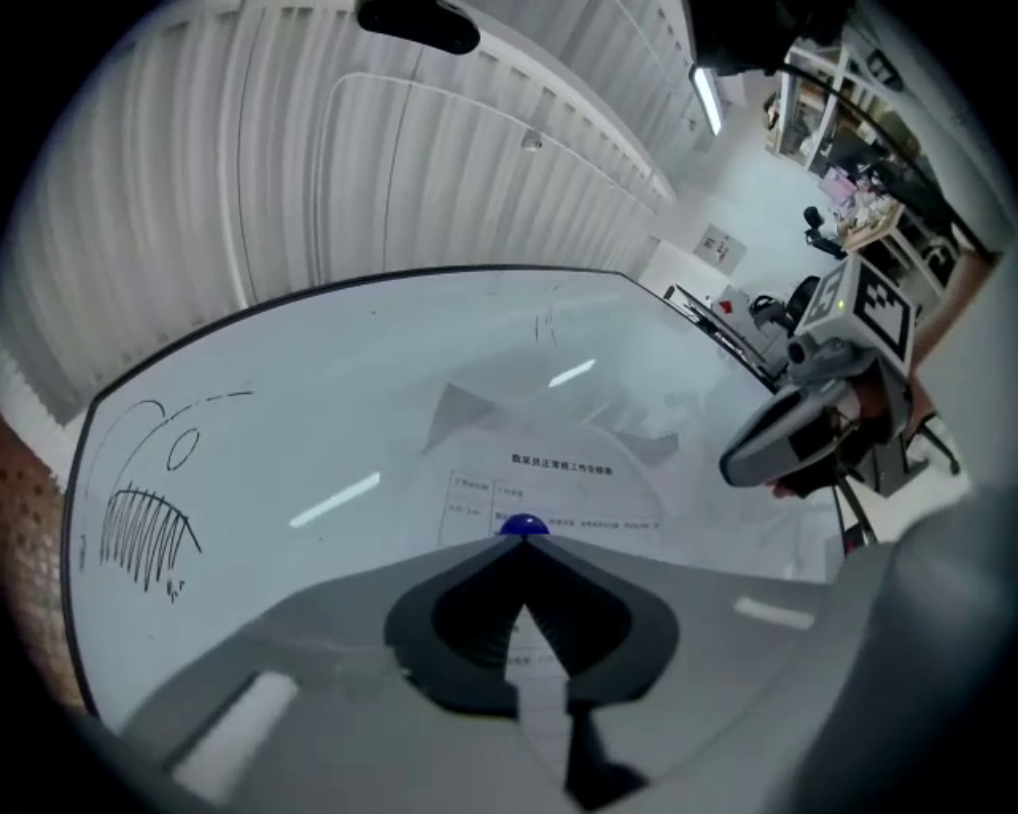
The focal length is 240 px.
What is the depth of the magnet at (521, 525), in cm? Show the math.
Real size ≈ 2.5 cm
Edges: (501, 525), (546, 525)
Size in the image = 546 - 501 = 45 px
Distance from the camera = focal length · real size / size in the image = 240 · 2.5 / 45 = 13.3 cm
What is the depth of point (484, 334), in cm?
23.8
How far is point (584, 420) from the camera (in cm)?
19.7
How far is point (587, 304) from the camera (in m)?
0.380
